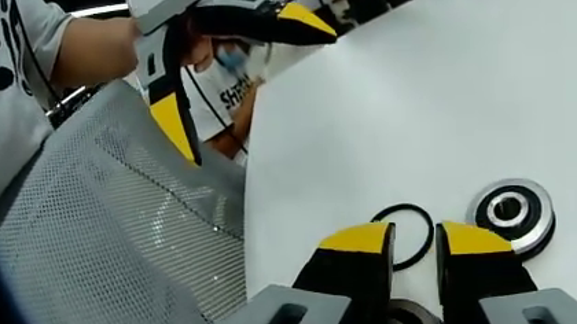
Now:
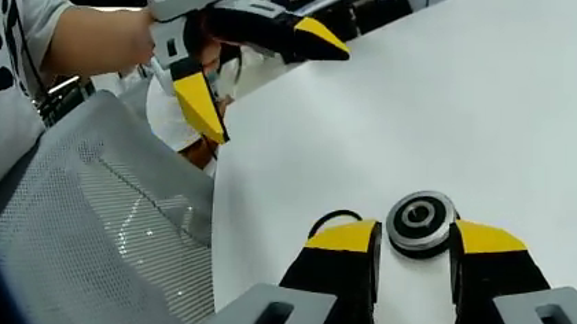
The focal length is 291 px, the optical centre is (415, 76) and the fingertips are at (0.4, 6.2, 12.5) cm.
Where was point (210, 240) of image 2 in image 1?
[243, 232]
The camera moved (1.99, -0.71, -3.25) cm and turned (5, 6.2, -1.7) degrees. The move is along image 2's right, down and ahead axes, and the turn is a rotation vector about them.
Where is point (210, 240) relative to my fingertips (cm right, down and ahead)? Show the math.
Match in image 1: (243, 232)
Lens distortion: too large to triangulate
Estimated depth ≈ 20.2 cm
Right of the camera ≈ -20.4 cm
Down from the camera ≈ 16.4 cm
From the fingertips = (right, down, depth) - fingertips = (-20.4, 16.4, 20.2) - (0.4, 6.2, 12.5) = (-20.8, 10.2, 7.7) cm
Would closing now pinch that exact spot? no
